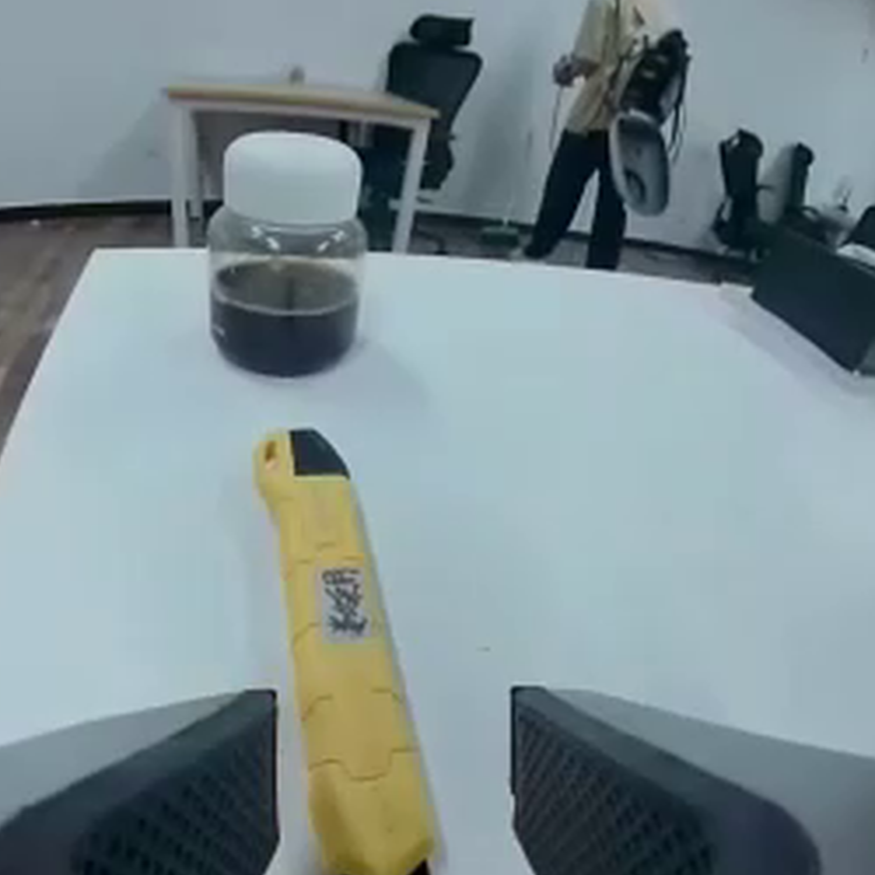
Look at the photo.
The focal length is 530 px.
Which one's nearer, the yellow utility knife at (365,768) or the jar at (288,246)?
From the camera's viewpoint, the closer of the yellow utility knife at (365,768) and the jar at (288,246) is the yellow utility knife.
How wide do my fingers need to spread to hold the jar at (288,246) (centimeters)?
For the jar at (288,246), the width is 6.7 cm.
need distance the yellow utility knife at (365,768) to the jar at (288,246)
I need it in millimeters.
The jar at (288,246) lies at a distance from the yellow utility knife at (365,768) of about 193 mm.
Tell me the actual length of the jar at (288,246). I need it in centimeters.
The longest side of the jar at (288,246) is approximately 10.7 cm.
